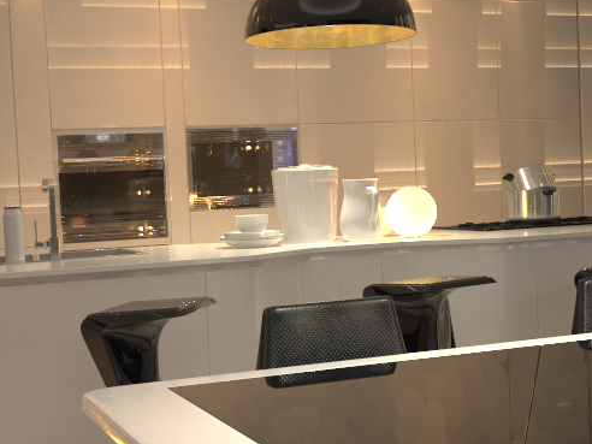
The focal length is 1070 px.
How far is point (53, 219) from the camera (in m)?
4.002
